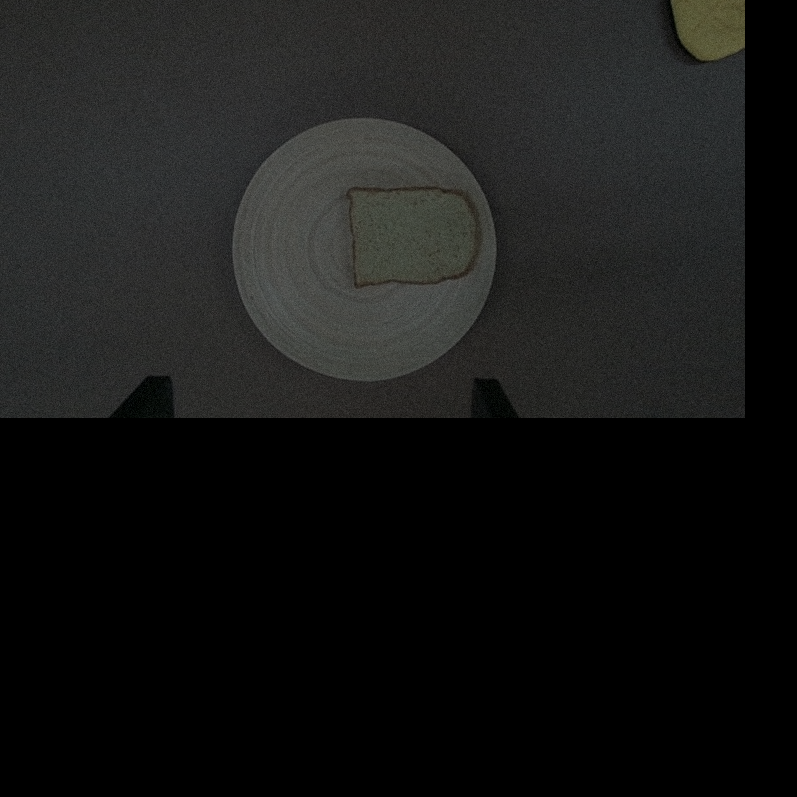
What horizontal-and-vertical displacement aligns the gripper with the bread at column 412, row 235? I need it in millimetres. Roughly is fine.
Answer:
right: 76, up: 5
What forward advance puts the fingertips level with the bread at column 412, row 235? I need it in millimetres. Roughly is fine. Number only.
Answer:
417
